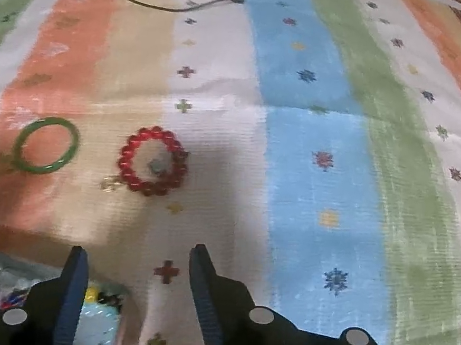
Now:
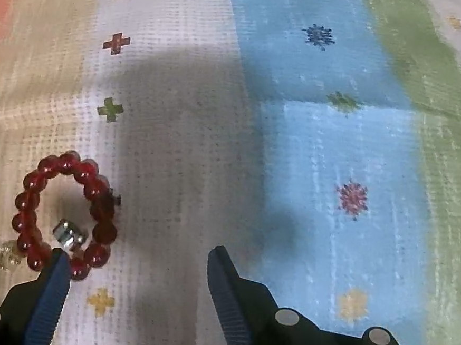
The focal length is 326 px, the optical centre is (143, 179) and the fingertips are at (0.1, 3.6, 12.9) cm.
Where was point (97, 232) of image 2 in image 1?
[175, 169]
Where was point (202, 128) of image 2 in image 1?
[238, 119]
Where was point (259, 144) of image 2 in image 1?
[268, 127]
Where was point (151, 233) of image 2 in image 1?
[207, 172]
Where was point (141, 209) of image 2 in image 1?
[202, 158]
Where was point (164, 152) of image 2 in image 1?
[216, 130]
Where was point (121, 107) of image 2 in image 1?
[190, 105]
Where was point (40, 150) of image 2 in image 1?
[136, 125]
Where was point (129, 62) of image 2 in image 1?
[194, 83]
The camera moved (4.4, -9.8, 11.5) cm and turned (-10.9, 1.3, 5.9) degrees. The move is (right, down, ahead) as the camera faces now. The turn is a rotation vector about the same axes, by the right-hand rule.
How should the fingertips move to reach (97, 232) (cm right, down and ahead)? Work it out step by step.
Match in image 1: (175, 169)
Lens distortion: small
Without the rotation = (175, 169) rotated by (10.9, -1.3, -5.9) degrees = (164, 103)
Disparity in y = 103 - 232 = -129 px
Pixels from centre = 103 - 179 = -76 px
Depth = (focal length * move down - pixels from centre * move ahead) / disparity = (326 * (-9.8) - (-76) * 11.5) / (-129) = (-3194.8 - (-874)) / (-129) = -2320.8 / (-129) = 18.0 cm
Right of the camera = (x - centre x) * depth / focal length = (97 - 143) * 18.0 / 326 = -2.5 cm
Down from the camera = (y - centre y) * depth / focal length = (232 - 179) * 18.0 / 326 = 2.9 cm
From the fingertips = (right, down, depth) - fingertips = (-2.5, 2.9, 18.0) - (0.1, 3.6, 12.9) = (-2.6, -0.7, 5.1) cm
Between the fingers? no
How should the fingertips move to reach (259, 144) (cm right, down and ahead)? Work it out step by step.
Match in image 1: (268, 127)
Lens distortion: small
Without the rotation = (268, 127) rotated by (10.9, -1.3, -5.9) degrees = (257, 48)
Disparity in y = 48 - 144 = -96 px
Pixels from centre = 48 - 179 = -131 px
Depth = (focal length * move down - pixels from centre * move ahead) / disparity = (326 * (-9.8) - (-131) * 11.5) / (-96) = (-3194.8 - (-1506.5)) / (-96) = -1688.3 / (-96) = 17.6 cm
Right of the camera ~ 6.6 cm
Down from the camera ~ -2.0 cm
From the fingertips = (right, down, depth) - fingertips = (6.6, -2.0, 17.6) - (0.1, 3.6, 12.9) = (6.5, -5.6, 4.7) cm
Between the fingers? no
